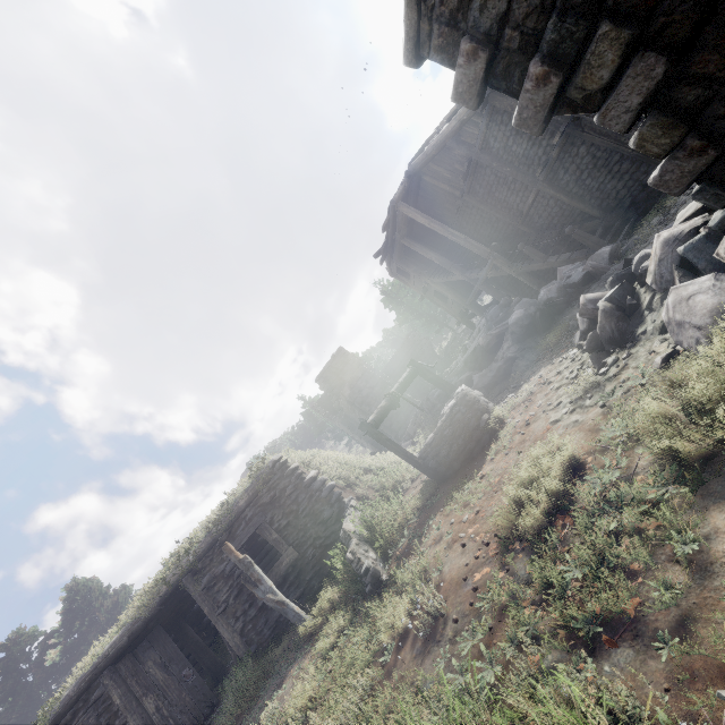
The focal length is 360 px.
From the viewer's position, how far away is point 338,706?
388cm

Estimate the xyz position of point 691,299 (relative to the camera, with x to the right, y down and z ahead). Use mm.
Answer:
(3348, -640, 3688)

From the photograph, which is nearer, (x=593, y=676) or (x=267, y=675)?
(x=593, y=676)

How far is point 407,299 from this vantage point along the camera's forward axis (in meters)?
40.5

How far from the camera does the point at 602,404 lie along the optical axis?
427 centimetres

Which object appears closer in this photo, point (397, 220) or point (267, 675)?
point (267, 675)

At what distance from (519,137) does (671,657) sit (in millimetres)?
15781

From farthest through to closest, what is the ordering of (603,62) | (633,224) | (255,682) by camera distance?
1. (633,224)
2. (255,682)
3. (603,62)

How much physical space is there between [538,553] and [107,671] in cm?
1039

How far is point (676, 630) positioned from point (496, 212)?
58.0 ft

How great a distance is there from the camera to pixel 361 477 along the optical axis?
10148 millimetres

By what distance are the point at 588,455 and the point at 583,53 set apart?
4029 mm

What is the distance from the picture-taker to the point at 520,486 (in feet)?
13.8

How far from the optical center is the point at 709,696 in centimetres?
171

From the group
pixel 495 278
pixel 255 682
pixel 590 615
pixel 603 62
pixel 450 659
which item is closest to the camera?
pixel 590 615

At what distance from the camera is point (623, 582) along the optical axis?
2.41 m

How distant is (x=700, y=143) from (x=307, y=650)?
8.43 m

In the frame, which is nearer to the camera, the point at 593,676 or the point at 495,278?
the point at 593,676

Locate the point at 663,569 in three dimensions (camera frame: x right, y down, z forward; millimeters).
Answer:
(1894, 1302, 2283)

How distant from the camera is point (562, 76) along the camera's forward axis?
3680 mm

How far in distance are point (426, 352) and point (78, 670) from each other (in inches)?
1219

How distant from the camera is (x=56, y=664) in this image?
109 feet

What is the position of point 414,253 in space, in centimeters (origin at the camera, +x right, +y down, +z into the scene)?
(347, -737, 2444)
